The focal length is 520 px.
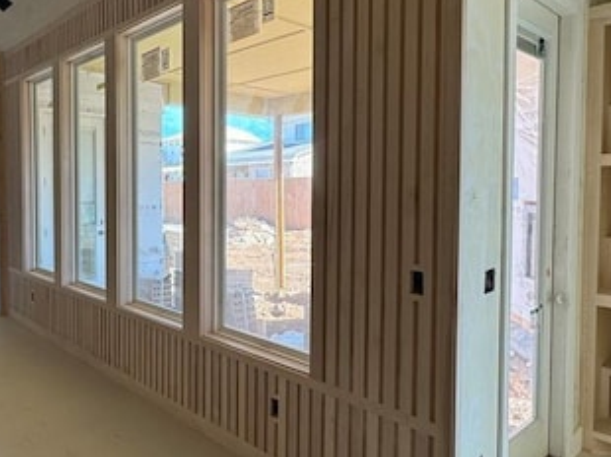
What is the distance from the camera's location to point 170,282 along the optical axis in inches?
137

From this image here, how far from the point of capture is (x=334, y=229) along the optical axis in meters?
2.28

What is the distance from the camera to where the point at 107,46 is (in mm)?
3586

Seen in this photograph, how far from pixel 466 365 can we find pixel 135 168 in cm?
261

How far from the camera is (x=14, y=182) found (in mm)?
5156

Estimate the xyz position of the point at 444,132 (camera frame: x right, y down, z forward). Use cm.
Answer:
(47, -34, 192)

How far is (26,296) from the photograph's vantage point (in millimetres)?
4997

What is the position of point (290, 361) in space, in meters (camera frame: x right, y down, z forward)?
(-0.09, 0.64, 2.58)

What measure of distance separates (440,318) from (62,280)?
3.57 m

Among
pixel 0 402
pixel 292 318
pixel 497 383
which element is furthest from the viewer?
pixel 0 402

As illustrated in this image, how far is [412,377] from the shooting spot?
207 centimetres

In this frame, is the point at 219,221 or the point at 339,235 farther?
the point at 219,221

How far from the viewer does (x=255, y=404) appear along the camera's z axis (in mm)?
2685

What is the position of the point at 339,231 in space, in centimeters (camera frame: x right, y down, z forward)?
(13, 1, 226)

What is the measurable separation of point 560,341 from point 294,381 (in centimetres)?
146

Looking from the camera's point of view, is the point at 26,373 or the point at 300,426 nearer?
the point at 300,426

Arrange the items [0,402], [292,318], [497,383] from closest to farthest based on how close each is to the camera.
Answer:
[497,383]
[292,318]
[0,402]

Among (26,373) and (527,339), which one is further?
(26,373)

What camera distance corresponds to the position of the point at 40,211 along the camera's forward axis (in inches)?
194

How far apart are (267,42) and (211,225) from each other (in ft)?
3.48

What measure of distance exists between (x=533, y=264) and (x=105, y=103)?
2.94 m

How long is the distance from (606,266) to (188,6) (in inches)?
108

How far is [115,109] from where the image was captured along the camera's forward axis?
11.6 feet
